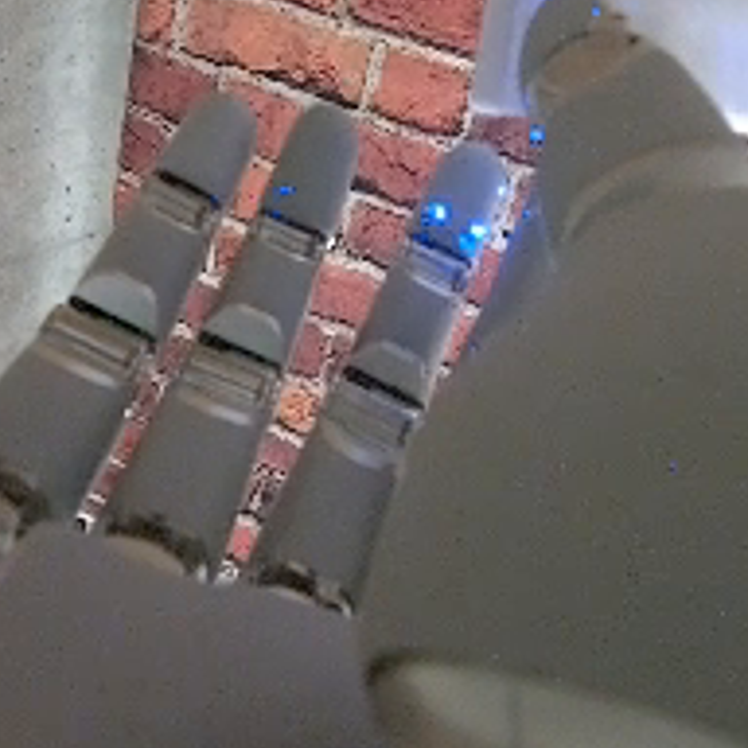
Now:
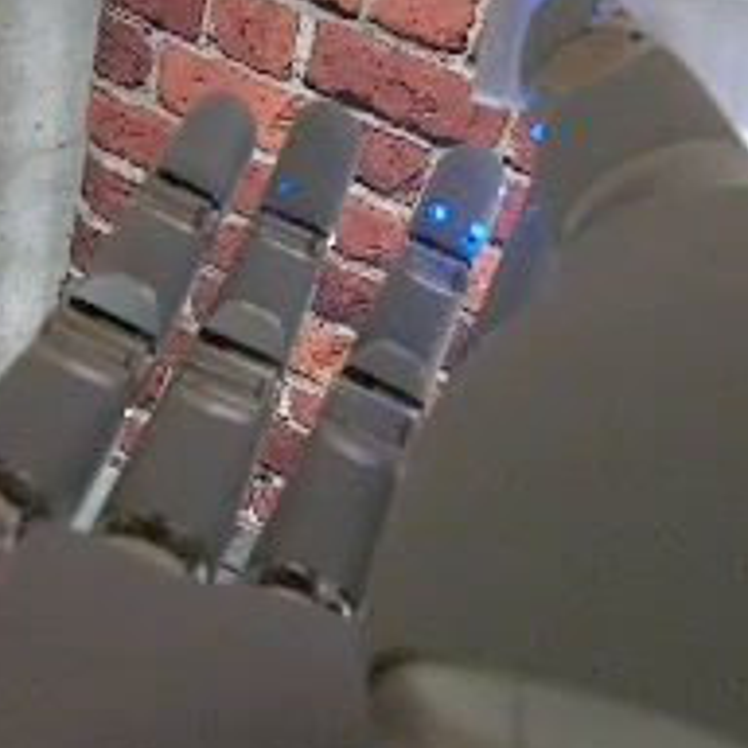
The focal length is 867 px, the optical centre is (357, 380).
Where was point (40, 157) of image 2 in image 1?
[69, 247]
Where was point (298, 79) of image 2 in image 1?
hidden
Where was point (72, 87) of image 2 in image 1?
[98, 181]
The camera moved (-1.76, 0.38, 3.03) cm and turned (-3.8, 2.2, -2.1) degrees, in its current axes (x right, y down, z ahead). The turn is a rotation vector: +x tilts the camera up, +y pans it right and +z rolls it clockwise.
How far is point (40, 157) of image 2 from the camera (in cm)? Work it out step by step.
In image 1: (69, 247)
Lens distortion: small, but non-square pixels can throw off triangulation
Depth ≈ 97.6 cm
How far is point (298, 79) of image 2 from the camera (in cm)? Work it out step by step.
In image 1: hidden, so can't triangulate
Depth ≈ 79.6 cm
